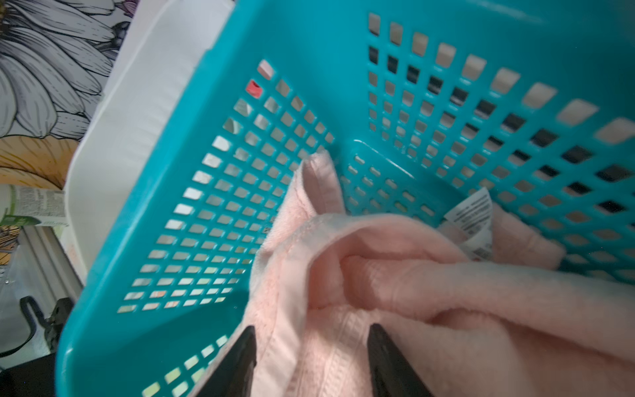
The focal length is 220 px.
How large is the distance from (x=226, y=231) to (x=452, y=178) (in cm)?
14.9

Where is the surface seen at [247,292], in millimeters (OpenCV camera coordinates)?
(-60, 74, 208)

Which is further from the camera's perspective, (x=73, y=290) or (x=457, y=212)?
(x=73, y=290)

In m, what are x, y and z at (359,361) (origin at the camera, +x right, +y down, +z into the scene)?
(0.020, 0.059, 0.091)

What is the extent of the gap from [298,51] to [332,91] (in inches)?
1.29

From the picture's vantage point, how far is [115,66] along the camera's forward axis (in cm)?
32.9

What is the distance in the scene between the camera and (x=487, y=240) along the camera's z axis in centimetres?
11.8

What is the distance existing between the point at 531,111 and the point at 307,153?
0.379 ft

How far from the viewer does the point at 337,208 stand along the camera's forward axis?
0.172 m

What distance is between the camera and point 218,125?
4.39 inches

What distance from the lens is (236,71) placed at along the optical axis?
0.337ft

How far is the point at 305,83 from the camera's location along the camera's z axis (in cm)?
12.7

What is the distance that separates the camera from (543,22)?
0.060 metres

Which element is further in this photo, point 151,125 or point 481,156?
point 151,125

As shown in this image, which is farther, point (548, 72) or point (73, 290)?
point (73, 290)

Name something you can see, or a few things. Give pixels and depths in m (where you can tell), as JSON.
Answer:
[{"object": "teal basket", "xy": [309, 51], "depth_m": 0.113}, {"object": "pink towel", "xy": [412, 275]}]

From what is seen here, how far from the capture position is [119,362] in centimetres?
14.6

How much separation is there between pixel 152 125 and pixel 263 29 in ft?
0.680
